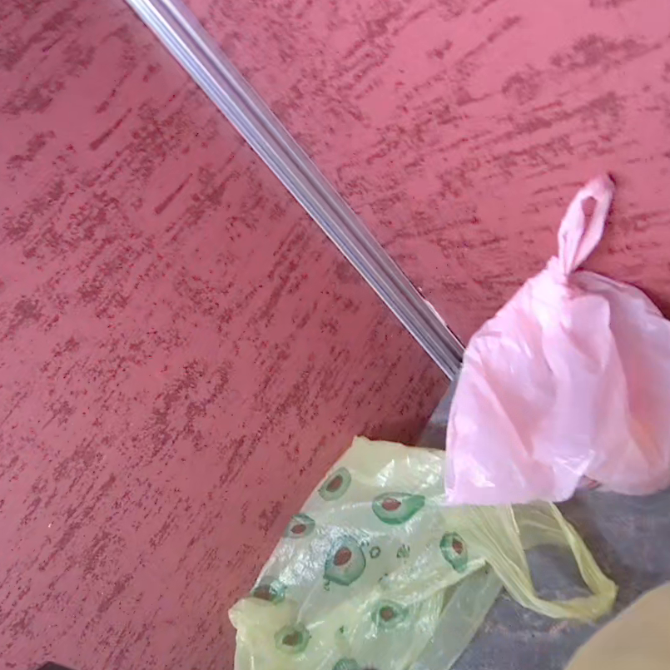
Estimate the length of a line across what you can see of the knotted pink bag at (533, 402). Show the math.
Real size ≈ 22.9 cm
Edges: (447, 458), (665, 318)
Apparent size = √((665 - 447)² + (458 - 318)²) = 259 px
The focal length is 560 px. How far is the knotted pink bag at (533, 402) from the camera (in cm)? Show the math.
Depth = focal length × real size / apparent size = 560 × 22.9 / 259 = 49.5 cm
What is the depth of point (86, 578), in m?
0.623
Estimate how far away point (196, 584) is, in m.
0.690
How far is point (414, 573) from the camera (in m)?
0.609
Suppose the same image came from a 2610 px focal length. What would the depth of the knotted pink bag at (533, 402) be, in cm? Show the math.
Depth = focal length × real size / apparent size = 2610 × 22.9 / 259 = 230.8 cm
